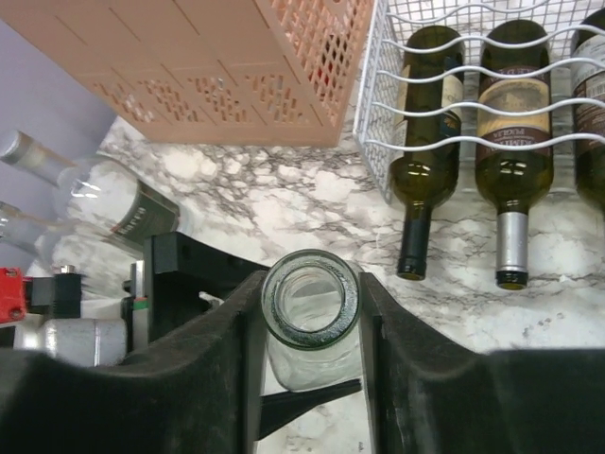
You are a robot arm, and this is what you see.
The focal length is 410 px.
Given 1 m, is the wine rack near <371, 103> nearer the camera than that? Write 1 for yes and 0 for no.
1

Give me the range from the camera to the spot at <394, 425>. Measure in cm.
I'd say 7.1 cm.

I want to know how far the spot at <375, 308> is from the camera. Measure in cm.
About 10.5 cm.

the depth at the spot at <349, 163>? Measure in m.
It's about 0.529 m away.

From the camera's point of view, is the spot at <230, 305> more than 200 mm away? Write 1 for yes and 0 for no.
0

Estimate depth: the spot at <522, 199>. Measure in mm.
The depth is 374 mm.

